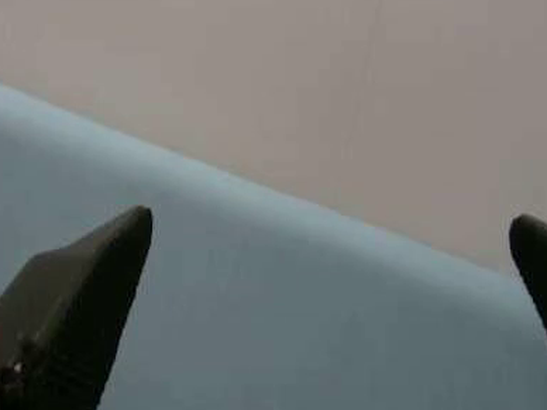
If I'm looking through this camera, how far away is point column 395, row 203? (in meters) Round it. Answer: 0.81 m.
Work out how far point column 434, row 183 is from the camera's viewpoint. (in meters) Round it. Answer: 0.81 m.
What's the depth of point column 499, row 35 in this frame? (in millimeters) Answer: 773 mm.
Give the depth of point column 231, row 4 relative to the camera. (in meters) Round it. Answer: 0.77 m.
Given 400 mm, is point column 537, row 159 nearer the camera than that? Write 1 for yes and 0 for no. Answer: 0
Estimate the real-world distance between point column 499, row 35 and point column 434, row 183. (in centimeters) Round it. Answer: 22 cm.
